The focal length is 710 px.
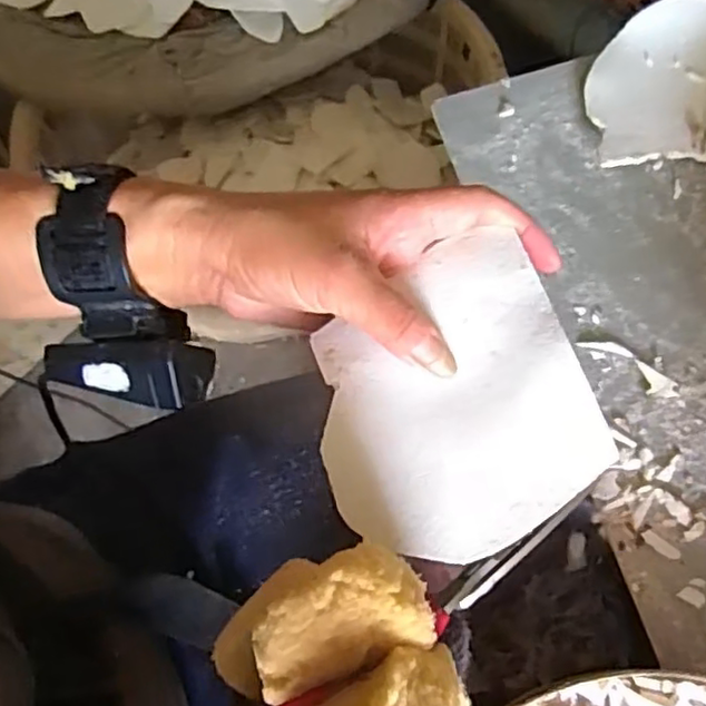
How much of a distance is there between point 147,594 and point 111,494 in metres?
0.102

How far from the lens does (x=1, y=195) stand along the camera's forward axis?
12.05 inches

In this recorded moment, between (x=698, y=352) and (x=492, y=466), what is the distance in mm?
222

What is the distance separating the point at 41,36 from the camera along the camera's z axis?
1005mm

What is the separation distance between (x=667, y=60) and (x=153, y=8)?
0.675 meters

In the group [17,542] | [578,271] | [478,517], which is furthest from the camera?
[578,271]

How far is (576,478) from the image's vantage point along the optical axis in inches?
10.80

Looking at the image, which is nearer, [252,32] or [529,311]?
[529,311]

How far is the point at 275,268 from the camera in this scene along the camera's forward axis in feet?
0.932

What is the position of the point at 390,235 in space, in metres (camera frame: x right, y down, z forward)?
(0.017, -0.047, 0.302)

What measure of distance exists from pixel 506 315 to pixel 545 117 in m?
0.268

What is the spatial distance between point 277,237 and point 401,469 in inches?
4.05

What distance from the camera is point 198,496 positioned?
0.445m

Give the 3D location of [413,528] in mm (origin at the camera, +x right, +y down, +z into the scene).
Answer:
(25, 70, 276)

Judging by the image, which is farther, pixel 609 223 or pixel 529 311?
pixel 609 223

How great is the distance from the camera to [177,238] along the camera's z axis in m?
0.296

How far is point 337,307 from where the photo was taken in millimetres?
286

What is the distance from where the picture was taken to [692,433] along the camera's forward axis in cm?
41.0

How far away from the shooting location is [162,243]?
0.298 metres

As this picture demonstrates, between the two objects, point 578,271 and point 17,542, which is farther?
point 578,271

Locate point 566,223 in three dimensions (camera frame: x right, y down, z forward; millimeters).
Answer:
(144, -85, 475)

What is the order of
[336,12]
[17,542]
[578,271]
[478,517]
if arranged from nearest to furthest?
[478,517], [17,542], [578,271], [336,12]

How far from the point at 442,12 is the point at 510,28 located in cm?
9.0
